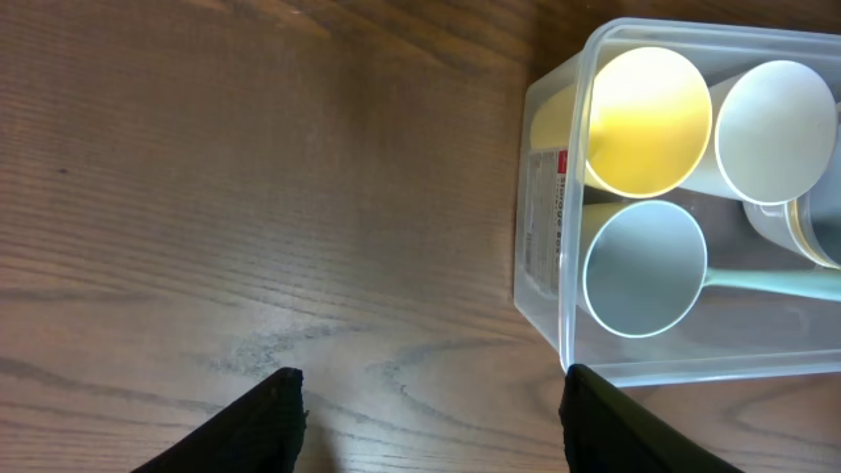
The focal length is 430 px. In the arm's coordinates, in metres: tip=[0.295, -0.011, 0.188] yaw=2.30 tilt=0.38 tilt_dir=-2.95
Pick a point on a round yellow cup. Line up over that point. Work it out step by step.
Round yellow cup: at (652, 107)
Going straight down, the gripper lands at: (363, 249)
Gap right in the picture ≈ 0.166 m
Gap up in the picture ≈ 0.092 m
Picture right, in the arm's axes = (cos(yaw), sin(yaw)) = (cos(2.30), sin(2.30)) = (-0.666, 0.746)
Picture up, in the arm's axes = (-sin(yaw), cos(yaw)) = (-0.746, -0.666)
Move = gap right × picture right + gap up × picture up = 0.166 × (-0.666, 0.746) + 0.092 × (-0.746, -0.666) = (-0.179, 0.063) m
Target = tip + move = (0.295, -0.011) + (-0.179, 0.063) = (0.116, 0.052) m
Distance to move = √((-0.179)² + 0.063²) = 0.190 m
Already lined up (within 0.02 m)? 0.190 ≥ 0.02, so no
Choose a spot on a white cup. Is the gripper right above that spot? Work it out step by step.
White cup: at (775, 117)
Going straight down, the gripper lands at: (363, 249)
Gap right in the picture ≈ 0.225 m
Gap up in the picture ≈ 0.084 m
Picture right, in the arm's axes = (cos(yaw), sin(yaw)) = (cos(2.30), sin(2.30)) = (-0.666, 0.746)
Picture up, in the arm's axes = (-sin(yaw), cos(yaw)) = (-0.746, -0.666)
Move = gap right × picture right + gap up × picture up = 0.225 × (-0.666, 0.746) + 0.084 × (-0.746, -0.666) = (-0.213, 0.112) m
Target = tip + move = (0.295, -0.011) + (-0.213, 0.112) = (0.082, 0.101) m
Distance to move = √((-0.213)² + 0.112²) = 0.241 m
Lined up (within 0.02 m)? 0.241 ≥ 0.02, so no
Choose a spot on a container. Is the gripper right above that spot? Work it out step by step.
Container: at (752, 334)
Going straight down, the gripper lands at: (363, 249)
Gap right in the picture ≈ 0.333 m
Gap up in the picture ≈ -0.082 m
Picture right, in the arm's axes = (cos(yaw), sin(yaw)) = (cos(2.30), sin(2.30)) = (-0.666, 0.746)
Picture up, in the arm's axes = (-sin(yaw), cos(yaw)) = (-0.746, -0.666)
Move = gap right × picture right + gap up × picture up = 0.333 × (-0.666, 0.746) + (-0.082) × (-0.746, -0.666) = (-0.161, 0.303) m
Target = tip + move = (0.295, -0.011) + (-0.161, 0.303) = (0.134, 0.292) m
Distance to move = √((-0.161)² + 0.303²) = 0.343 m
Lined up (within 0.02 m)? 0.343 ≥ 0.02, so no
